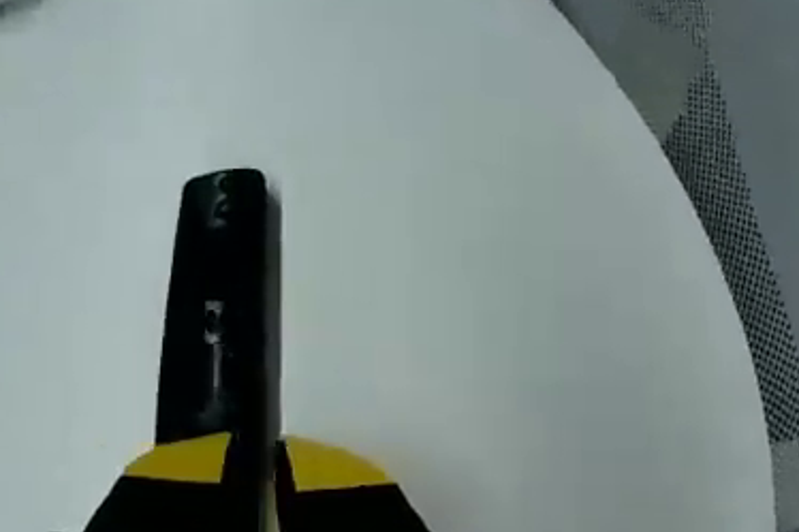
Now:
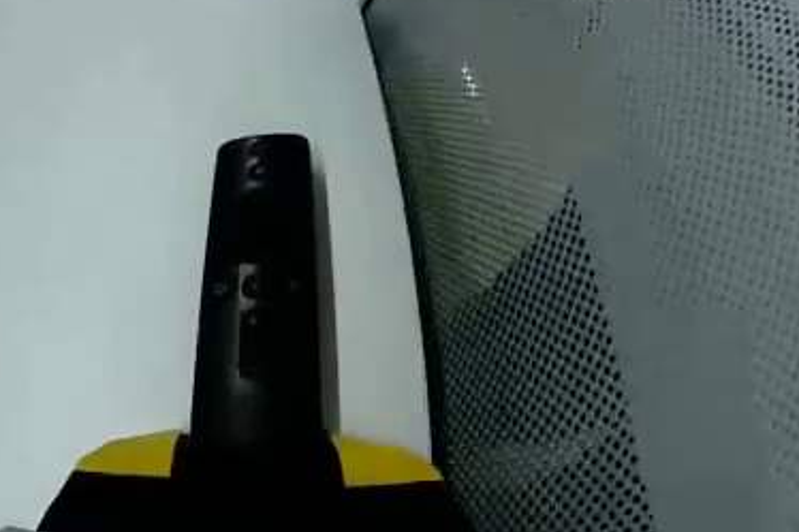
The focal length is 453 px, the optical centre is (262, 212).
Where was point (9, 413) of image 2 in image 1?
[476, 367]
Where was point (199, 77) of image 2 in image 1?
[460, 45]
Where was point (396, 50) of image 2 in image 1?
[580, 12]
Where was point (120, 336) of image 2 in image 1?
[540, 264]
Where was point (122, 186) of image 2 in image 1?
[466, 144]
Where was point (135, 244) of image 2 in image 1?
[510, 189]
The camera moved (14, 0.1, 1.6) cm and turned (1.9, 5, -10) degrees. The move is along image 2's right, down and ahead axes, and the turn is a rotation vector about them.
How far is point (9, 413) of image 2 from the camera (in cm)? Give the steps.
Match in image 1: (476, 367)
Lens distortion: too large to triangulate
Estimated depth ≈ 12.7 cm
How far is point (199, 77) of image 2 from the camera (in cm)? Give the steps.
Match in image 1: (460, 45)
Lens distortion: too large to triangulate
Estimated depth ≈ 22.5 cm
